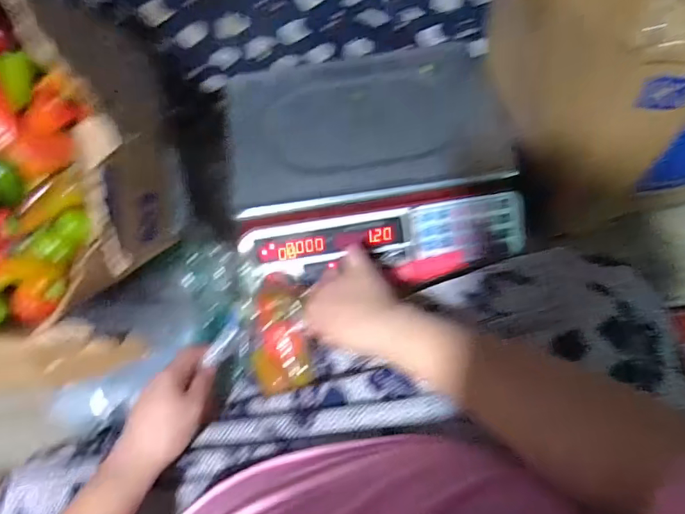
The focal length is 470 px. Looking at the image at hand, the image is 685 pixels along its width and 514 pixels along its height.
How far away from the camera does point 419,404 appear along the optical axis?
0.40 m

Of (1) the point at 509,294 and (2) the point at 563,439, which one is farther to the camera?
(1) the point at 509,294

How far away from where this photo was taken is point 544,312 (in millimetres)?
408

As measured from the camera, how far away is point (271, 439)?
434 mm

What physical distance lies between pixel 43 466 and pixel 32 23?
17.28 inches

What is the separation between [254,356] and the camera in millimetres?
511

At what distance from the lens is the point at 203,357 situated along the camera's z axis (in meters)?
0.48

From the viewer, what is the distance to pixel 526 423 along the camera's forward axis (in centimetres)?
31.6

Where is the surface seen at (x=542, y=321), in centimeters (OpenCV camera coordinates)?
(17.4, 5.6, 40.4)

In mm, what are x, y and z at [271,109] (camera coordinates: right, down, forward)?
(-94, -195, 616)

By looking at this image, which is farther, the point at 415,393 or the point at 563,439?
the point at 415,393

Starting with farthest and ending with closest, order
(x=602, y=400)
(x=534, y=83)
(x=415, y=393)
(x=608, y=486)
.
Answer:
(x=534, y=83) > (x=415, y=393) > (x=602, y=400) > (x=608, y=486)

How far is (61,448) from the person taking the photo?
517 millimetres

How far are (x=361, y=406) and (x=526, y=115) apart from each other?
38.0cm

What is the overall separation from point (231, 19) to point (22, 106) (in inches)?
10.22

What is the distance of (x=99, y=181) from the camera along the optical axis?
0.37 metres

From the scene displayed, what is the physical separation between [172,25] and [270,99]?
0.469ft

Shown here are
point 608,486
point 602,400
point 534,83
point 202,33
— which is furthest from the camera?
point 202,33

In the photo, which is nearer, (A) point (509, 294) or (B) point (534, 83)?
(A) point (509, 294)

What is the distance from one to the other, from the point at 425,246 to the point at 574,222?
0.619 feet

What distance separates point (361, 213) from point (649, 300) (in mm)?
312

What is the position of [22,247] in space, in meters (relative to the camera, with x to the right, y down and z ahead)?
(-0.324, -0.009, 0.472)

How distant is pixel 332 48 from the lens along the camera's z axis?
0.65m
